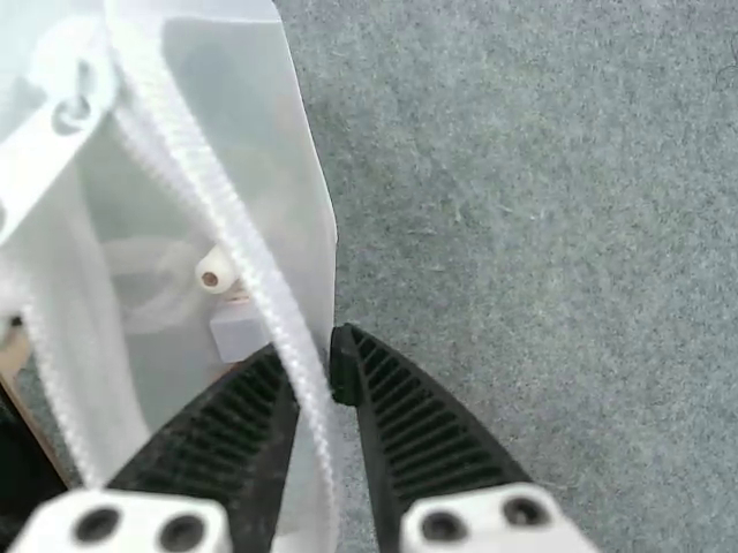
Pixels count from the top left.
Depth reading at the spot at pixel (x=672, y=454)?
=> 335 mm.
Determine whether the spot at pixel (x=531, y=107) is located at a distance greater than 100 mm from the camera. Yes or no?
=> Yes.
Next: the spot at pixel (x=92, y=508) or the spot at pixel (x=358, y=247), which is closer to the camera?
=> The spot at pixel (x=92, y=508).
